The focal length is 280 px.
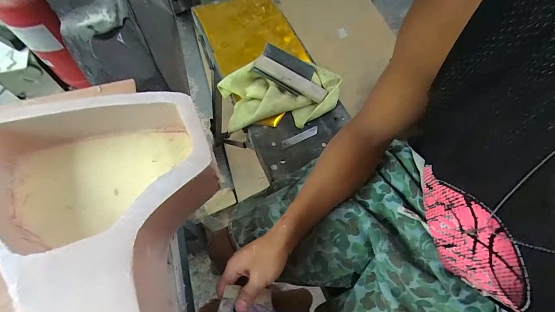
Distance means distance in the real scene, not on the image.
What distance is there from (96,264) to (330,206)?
13.88 inches

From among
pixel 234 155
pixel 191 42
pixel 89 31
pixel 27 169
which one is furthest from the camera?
pixel 191 42

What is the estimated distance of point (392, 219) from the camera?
45.0 centimetres

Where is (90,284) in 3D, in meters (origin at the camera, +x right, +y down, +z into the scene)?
(-0.234, 0.161, 0.346)

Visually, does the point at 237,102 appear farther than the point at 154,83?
No

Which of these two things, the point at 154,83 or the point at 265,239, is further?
the point at 154,83

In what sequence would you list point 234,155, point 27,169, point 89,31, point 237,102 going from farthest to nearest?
1. point 234,155
2. point 89,31
3. point 237,102
4. point 27,169

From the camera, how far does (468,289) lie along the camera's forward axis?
38.6 cm

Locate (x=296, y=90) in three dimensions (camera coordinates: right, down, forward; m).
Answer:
(0.047, -0.163, 0.689)

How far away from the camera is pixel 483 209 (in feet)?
0.938

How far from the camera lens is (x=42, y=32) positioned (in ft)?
3.924

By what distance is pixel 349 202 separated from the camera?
465 mm

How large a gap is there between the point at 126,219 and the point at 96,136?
9.58 inches

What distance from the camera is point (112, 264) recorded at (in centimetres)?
35.7

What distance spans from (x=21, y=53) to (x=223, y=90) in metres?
1.319

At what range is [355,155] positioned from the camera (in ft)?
1.500

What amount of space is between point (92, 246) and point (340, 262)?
37.0 cm

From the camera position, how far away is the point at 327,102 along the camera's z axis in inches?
26.70

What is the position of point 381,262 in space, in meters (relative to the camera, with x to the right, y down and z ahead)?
(0.162, 0.167, 0.431)

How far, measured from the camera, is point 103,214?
472 mm

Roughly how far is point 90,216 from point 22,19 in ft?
3.989

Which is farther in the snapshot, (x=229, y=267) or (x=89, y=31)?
(x=89, y=31)

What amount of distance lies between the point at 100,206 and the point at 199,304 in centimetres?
80.8
